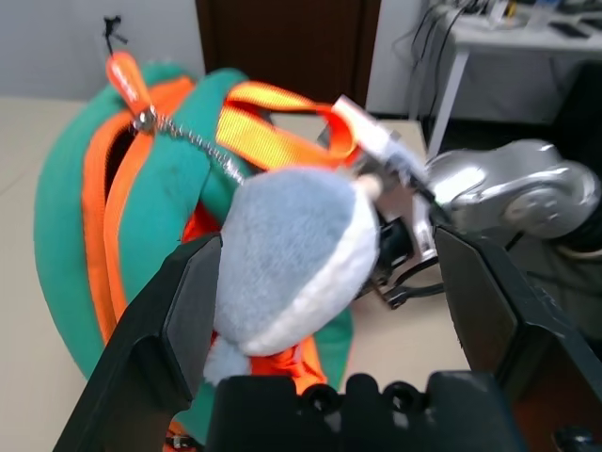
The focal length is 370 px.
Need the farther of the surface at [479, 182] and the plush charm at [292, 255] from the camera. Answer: The surface at [479, 182]
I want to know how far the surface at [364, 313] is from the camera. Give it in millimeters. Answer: 381 millimeters
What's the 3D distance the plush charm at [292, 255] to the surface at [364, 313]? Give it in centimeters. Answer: 27 centimeters
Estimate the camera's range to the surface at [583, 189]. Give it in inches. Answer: 10 inches
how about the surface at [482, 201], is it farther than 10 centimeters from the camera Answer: Yes
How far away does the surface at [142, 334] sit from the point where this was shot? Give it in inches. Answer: 3 inches
